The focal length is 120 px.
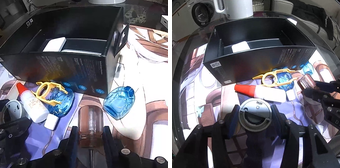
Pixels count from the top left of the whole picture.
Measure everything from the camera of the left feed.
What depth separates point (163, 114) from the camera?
0.385 feet

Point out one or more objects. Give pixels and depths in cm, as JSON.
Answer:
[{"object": "screwdriver", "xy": [90, 121], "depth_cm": 11.0}, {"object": "small white cube", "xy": [50, 121], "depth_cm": 13.0}]

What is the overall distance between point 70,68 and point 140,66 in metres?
0.111

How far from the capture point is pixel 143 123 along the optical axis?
118 millimetres

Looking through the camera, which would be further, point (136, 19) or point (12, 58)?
point (136, 19)

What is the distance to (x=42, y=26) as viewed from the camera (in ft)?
0.700

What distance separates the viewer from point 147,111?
0.409 ft

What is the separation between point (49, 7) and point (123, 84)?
1.817 ft

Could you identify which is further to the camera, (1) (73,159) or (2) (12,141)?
(2) (12,141)

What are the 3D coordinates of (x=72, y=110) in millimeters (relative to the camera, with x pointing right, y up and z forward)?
(-15, -34, 145)

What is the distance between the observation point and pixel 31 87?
0.598 ft

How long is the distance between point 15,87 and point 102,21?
0.190 meters

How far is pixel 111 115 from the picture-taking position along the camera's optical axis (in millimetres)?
125

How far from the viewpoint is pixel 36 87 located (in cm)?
17.9

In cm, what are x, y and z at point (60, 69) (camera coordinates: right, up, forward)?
(-2.5, 1.5, 12.1)

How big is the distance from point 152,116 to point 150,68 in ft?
0.248

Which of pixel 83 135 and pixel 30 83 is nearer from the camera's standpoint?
pixel 83 135

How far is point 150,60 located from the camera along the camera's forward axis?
0.545 ft
